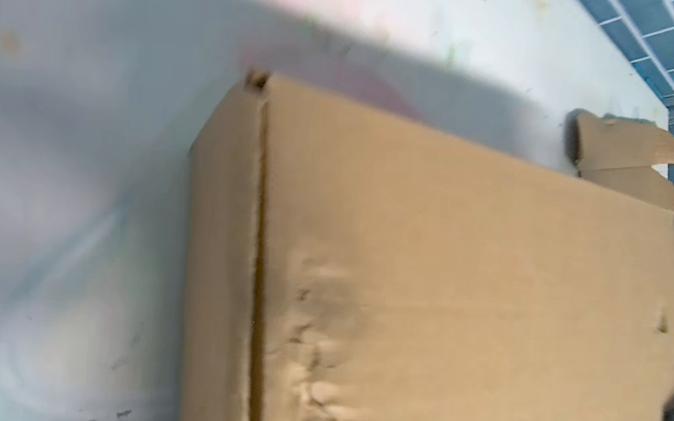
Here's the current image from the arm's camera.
Weighing pixel column 532, row 388 against pixel column 117, row 312 for camera distance, the nearer is pixel column 117, row 312.
Weighing pixel column 662, row 262 against pixel column 419, row 269 for camera distance, the nearer is pixel column 419, row 269.
Weighing pixel column 639, row 231 against pixel column 444, row 199 for camera distance, the nearer is pixel column 444, row 199.
Pixel column 58, row 238 appears at a camera distance of 138 mm.
